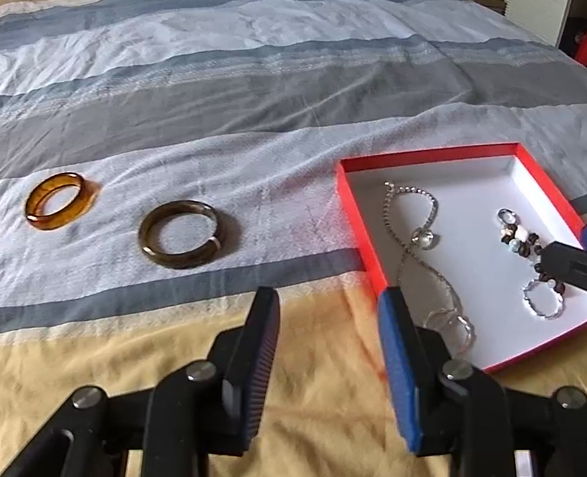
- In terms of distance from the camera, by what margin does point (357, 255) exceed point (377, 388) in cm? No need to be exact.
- 7 centimetres
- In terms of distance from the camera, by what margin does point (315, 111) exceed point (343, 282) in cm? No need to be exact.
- 16 centimetres
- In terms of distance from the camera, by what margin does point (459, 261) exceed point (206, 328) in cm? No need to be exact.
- 4 centimetres
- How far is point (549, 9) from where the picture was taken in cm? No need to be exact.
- 118 centimetres
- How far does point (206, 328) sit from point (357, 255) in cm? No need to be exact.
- 13 centimetres
